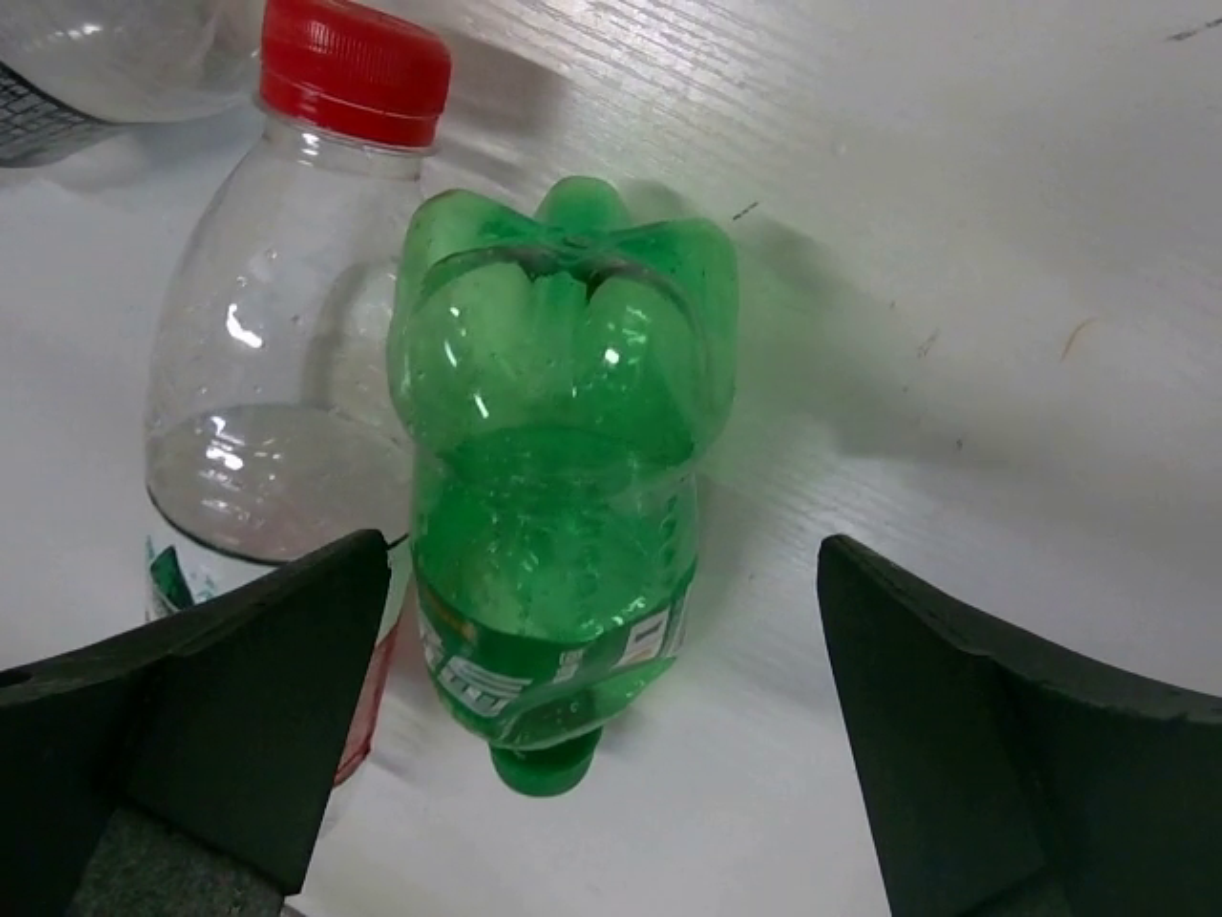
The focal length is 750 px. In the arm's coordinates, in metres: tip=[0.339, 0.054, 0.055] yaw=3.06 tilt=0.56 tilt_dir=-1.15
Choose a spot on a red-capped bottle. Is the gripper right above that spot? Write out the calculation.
Red-capped bottle: at (268, 383)
Going straight down, the gripper lands at: (598, 549)
Offset right in the picture ≈ -0.072 m
Offset up in the picture ≈ 0.028 m
Picture right, in the arm's axes = (cos(yaw), sin(yaw)) = (cos(3.06), sin(3.06)) = (-0.997, 0.082)
Picture up, in the arm's axes = (-sin(yaw), cos(yaw)) = (-0.082, -0.997)
Move = offset right × picture right + offset up × picture up = -0.072 × (-0.997, 0.082) + 0.028 × (-0.082, -0.997) = (0.069, -0.034) m
Goal = tip + move = (0.339, 0.054) + (0.069, -0.034) = (0.408, 0.020) m
Length of the move = √(0.069² + (-0.034)²) = 0.077 m
Lined up (within 0.02 m)? 0.077 ≥ 0.02, so no
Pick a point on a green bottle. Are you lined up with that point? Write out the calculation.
Green bottle: at (564, 438)
Going straight down, the gripper lands at: (598, 549)
Offset right in the picture ≈ 0.001 m
Offset up in the picture ≈ 0.031 m
Picture right, in the arm's axes = (cos(yaw), sin(yaw)) = (cos(3.06), sin(3.06)) = (-0.997, 0.082)
Picture up, in the arm's axes = (-sin(yaw), cos(yaw)) = (-0.082, -0.997)
Move = offset right × picture right + offset up × picture up = 0.001 × (-0.997, 0.082) + 0.031 × (-0.082, -0.997) = (-0.004, -0.031) m
Goal = tip + move = (0.339, 0.054) + (-0.004, -0.031) = (0.335, 0.023) m
Length of the move = √((-0.004)² + (-0.031)²) = 0.031 m
Lined up (within 0.02 m)? 0.031 ≥ 0.02, so no
